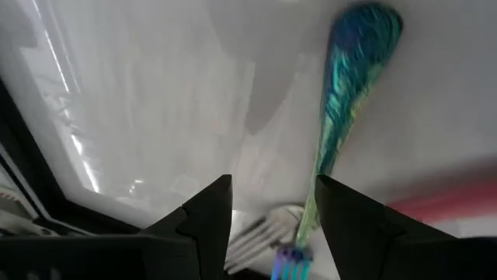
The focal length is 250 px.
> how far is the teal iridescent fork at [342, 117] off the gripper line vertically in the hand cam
Up: 0.030 metres.
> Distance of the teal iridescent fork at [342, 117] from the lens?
0.103 metres.
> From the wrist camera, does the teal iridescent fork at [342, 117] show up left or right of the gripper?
Right.
